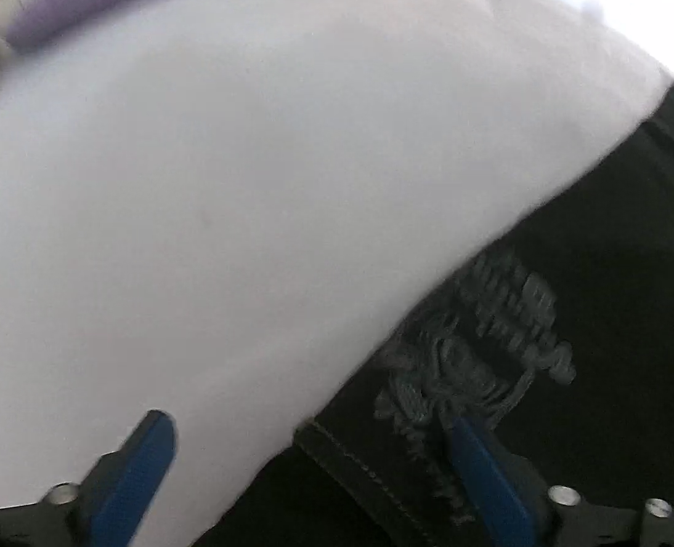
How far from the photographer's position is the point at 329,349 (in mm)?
154

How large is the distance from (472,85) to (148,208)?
0.815 feet

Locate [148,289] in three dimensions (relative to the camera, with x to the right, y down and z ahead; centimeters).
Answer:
(-9.1, 0.6, 16.7)

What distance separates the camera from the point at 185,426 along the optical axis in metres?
0.135

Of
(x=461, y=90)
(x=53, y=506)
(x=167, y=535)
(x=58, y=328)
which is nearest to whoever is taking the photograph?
(x=53, y=506)

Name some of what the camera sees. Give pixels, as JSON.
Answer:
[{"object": "emblem", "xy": [479, 346]}, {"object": "pants", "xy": [602, 346]}]

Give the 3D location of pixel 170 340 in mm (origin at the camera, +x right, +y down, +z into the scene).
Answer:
(-73, 28, 154)

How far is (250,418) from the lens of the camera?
0.453ft

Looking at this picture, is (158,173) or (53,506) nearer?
(53,506)

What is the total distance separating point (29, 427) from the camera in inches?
4.97

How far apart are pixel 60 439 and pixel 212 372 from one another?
0.083 m

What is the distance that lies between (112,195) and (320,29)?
0.241m

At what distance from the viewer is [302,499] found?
0.117 metres

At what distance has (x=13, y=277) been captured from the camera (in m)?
0.170

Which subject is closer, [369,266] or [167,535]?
[167,535]

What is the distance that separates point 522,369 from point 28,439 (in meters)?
0.229

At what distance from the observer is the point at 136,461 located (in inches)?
3.12

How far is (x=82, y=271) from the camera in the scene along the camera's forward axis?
0.172 meters
